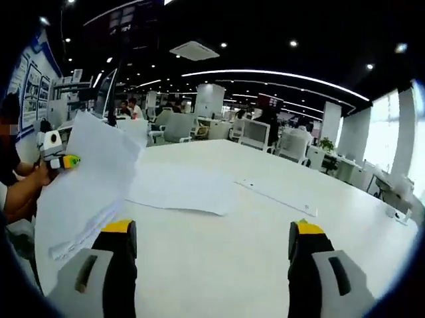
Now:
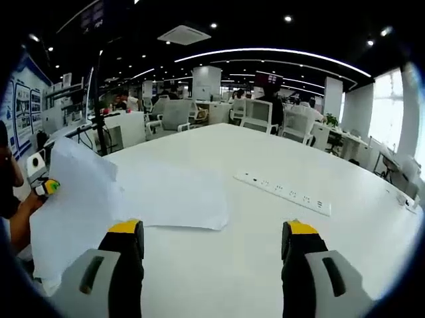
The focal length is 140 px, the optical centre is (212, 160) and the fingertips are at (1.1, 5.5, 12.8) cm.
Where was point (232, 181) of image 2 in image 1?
[233, 184]
